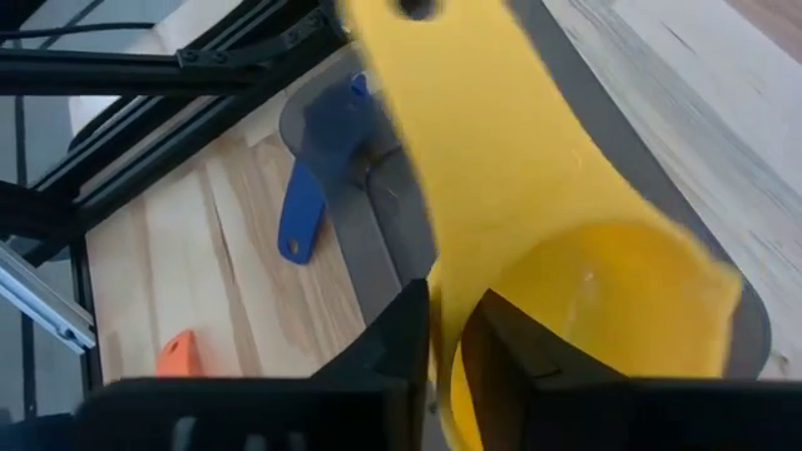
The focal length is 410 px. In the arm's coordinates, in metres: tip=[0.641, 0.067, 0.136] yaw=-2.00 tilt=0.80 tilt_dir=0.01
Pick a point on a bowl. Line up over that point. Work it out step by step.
Bowl: pixel (441, 295)
Going straight down, the gripper lands at: (445, 293)
Offset right in the picture ≈ 0.004 m
Offset up in the picture ≈ -0.004 m
Picture right, in the arm's axes = (cos(yaw), sin(yaw)) = (cos(-2.00), sin(-2.00)) = (-0.416, -0.909)
Picture up, in the arm's axes = (-sin(yaw), cos(yaw)) = (0.909, -0.416)
Move = offset right × picture right + offset up × picture up = 0.004 × (-0.416, -0.909) + (-0.004) × (0.909, -0.416) = (-0.005, -0.002) m
Goal = tip + move = (0.641, 0.067) + (-0.005, -0.002) = (0.636, 0.065) m
Distance to move = √((-0.005)² + (-0.002)²) = 0.005 m
Already lined up (within 0.02 m)? 0.005 < 0.02, so yes
